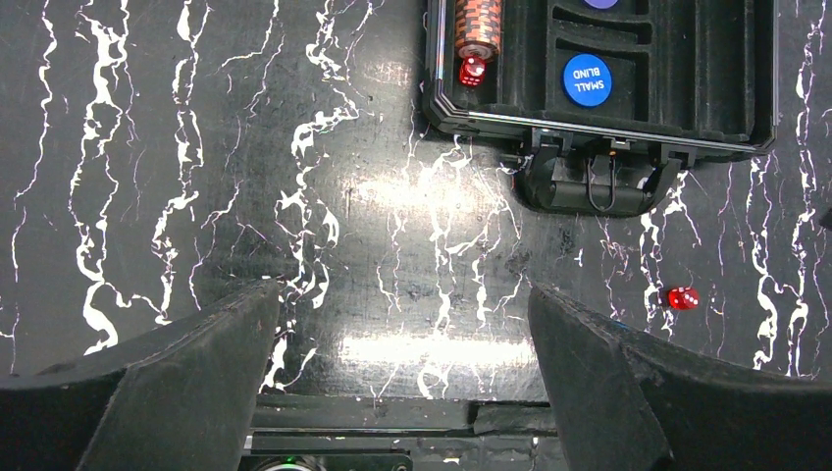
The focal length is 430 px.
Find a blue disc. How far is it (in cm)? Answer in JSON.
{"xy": [588, 78], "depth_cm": 38.4}
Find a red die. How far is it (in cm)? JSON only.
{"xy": [683, 296], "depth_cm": 39.2}
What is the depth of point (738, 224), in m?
0.43
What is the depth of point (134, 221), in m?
0.32
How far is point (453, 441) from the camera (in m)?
0.36
